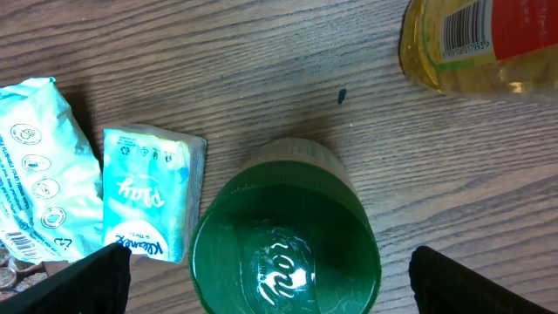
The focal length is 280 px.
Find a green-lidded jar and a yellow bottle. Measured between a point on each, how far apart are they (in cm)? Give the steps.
Green-lidded jar: pixel (285, 256), depth ≈ 9.2 cm
Yellow bottle: pixel (479, 44), depth ≈ 8.8 cm
Offset across the image ≈ 9.1 cm
Depth offset = 9.2 - 8.8 = 0.4 cm
Straight-line distance = sqrt(offset across the image^2 + depth offset^2) = sqrt(9.1^2 + 0.4^2) = 9.1 cm
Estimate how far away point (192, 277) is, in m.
0.098
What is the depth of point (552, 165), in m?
0.158
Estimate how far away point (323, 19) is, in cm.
15.4
